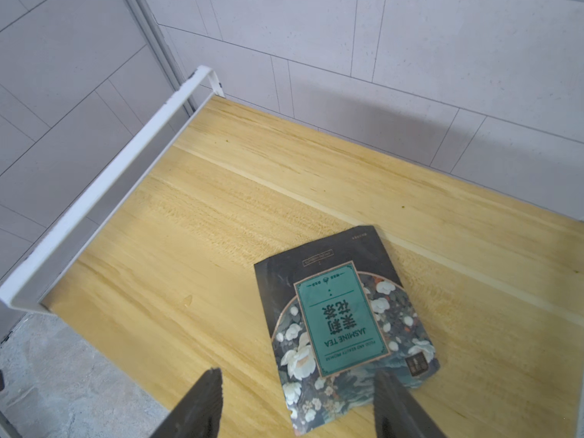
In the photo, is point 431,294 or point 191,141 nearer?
point 431,294

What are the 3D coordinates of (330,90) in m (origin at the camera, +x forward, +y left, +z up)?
(0.478, -0.070, 0.214)

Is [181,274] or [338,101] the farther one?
[338,101]

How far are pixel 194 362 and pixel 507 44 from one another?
42.9 cm

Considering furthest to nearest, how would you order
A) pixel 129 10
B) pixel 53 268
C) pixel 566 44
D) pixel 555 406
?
pixel 129 10
pixel 566 44
pixel 53 268
pixel 555 406

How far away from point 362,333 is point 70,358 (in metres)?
0.618

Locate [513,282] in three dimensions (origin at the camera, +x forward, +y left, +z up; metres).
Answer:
(0.139, -0.122, -0.033)

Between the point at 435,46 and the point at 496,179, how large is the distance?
0.235 metres

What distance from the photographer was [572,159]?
0.352 metres

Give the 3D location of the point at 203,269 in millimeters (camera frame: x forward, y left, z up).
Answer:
(166, 57, -31)

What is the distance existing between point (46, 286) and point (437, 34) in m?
0.458

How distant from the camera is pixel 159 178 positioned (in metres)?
0.204

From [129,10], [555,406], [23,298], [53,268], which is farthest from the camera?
[129,10]

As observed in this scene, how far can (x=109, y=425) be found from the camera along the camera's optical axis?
431 millimetres

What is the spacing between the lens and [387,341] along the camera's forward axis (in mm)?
130

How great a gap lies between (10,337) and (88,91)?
0.500 metres

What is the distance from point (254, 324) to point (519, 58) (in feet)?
1.312

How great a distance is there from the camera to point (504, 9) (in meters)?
0.283

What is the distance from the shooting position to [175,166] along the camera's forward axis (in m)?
0.207

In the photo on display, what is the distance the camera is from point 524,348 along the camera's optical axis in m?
0.125

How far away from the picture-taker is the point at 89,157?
23.40 inches

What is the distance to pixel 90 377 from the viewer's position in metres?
0.471

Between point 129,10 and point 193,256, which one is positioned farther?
point 129,10
